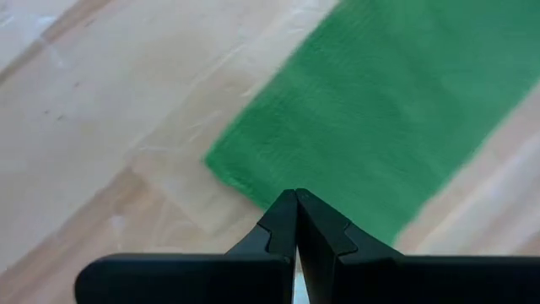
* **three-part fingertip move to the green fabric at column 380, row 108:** 3.6cm right; 3.4cm up; 2.0cm forward
